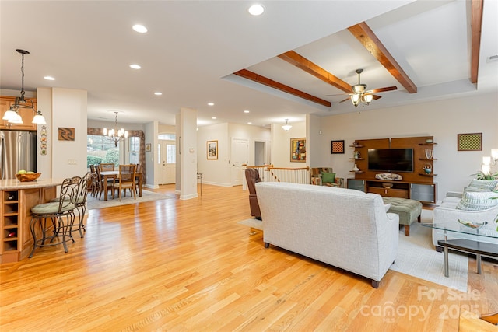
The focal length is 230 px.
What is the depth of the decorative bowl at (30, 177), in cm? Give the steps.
Edges: (16, 176), (40, 175)
Physical size ~ 32.9 cm
Apparent size = sqrt((40 - 16)**2 + (176 - 175)**2) = 24 px
Distance = focal length * physical size / apparent size = 230 * 32.9 / 24 = 315.3 cm
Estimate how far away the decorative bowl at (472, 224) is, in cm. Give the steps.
Edges: (457, 221), (488, 223)
Physical size ~ 31.9 cm
Apparent size = sqrt((488 - 457)**2 + (223 - 221)**2) = 31 px
Distance = focal length * physical size / apparent size = 230 * 31.9 / 31 = 236.7 cm
